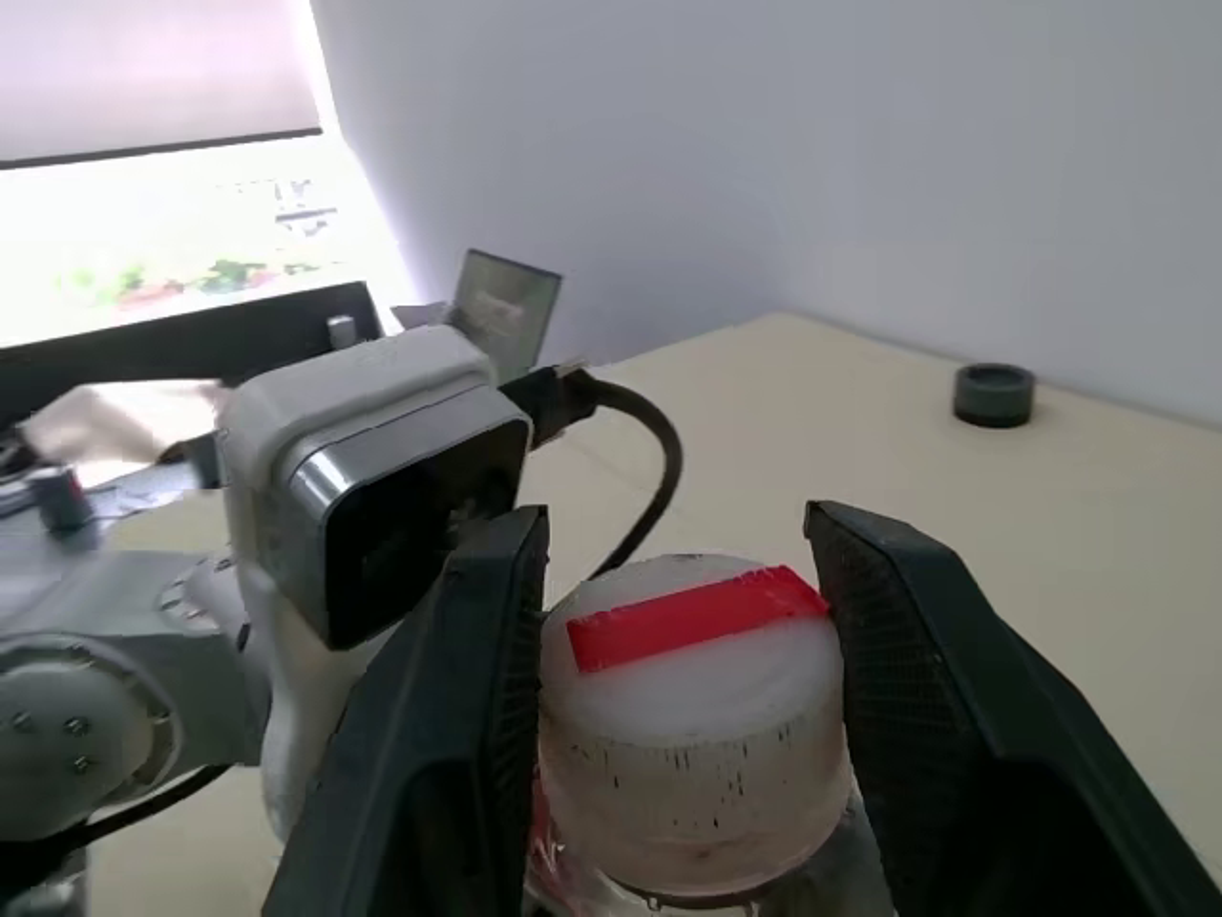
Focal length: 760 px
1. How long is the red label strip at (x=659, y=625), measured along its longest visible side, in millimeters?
~31 millimeters.
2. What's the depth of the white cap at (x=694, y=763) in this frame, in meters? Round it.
~0.08 meters.
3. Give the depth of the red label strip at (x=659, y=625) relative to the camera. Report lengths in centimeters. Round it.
~9 centimeters.
